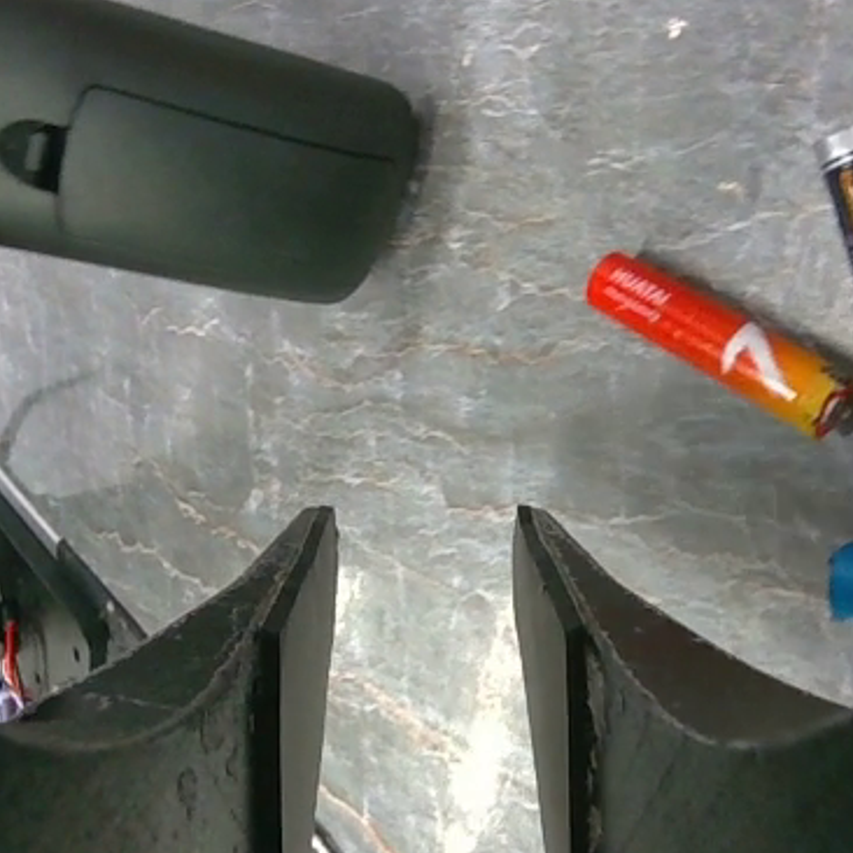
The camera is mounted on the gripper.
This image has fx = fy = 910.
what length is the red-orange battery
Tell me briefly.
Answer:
About 0.044 m, I think.
